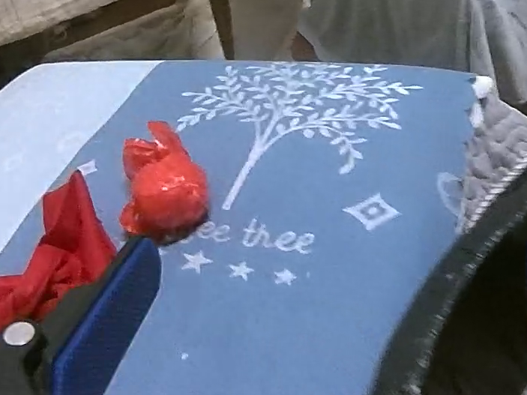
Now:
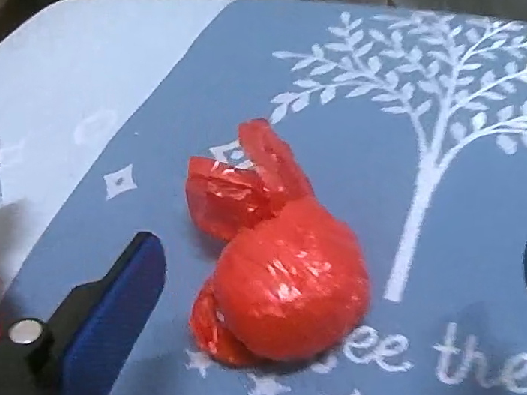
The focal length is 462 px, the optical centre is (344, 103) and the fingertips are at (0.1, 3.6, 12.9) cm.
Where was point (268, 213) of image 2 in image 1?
[159, 159]
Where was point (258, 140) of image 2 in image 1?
[157, 128]
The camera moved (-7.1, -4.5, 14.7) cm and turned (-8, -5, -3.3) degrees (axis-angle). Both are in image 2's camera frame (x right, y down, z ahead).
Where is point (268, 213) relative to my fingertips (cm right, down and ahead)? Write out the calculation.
In image 1: (159, 159)
Lens distortion: significant, but it mostly cancels in the depth
Without the rotation = (159, 159) rotated by (8, 5, 3.3) degrees = (204, 84)
Shift in y = 84 - 213 = -129 px
Pixels from centre = 84 - 103 = -19 px
Depth = (focal length × move down - pixels from centre × move ahead) / shift = (462 × (-4.5) - (-19) × 14.7) / (-129) = (-2079 - (-279.3)) / (-129) = -1799.7 / (-129) = 14.0 cm
Right of the camera ≈ -2.4 cm
Down from the camera ≈ 3.5 cm
Offset = (right, down, depth) - fingertips = (-2.4, 3.5, 14.0) - (0.1, 3.6, 12.9) = (-2.5, -0.1, 1.1) cm
Is that point where the fingertips would close? maybe
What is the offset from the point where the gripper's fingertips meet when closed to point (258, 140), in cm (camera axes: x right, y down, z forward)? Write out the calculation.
In image 1: (157, 128)
Lens distortion: significant, but it mostly cancels in the depth
Without the rotation = (157, 128) rotated by (8, 5, 3.3) degrees = (203, 54)
Shift in y = 54 - 140 = -86 px
Pixels from centre = 54 - 103 = -49 px
Depth = (focal length × move down - pixels from centre × move ahead) / shift = (462 × (-4.5) - (-49) × 14.7) / (-86) = (-2079 - (-720.3)) / (-86) = -1358.7 / (-86) = 15.8 cm
Right of the camera = (x - centre x) × depth / focal length = (258 - 344) × 15.8 / 462 = -2.9 cm
Down from the camera = (y - centre y) × depth / focal length = (140 - 103) × 15.8 / 462 = 1.3 cm
Offset = (right, down, depth) - fingertips = (-2.9, 1.3, 15.8) - (0.1, 3.6, 12.9) = (-3.0, -2.3, 2.9) cm
Is that point where the fingertips would close? no
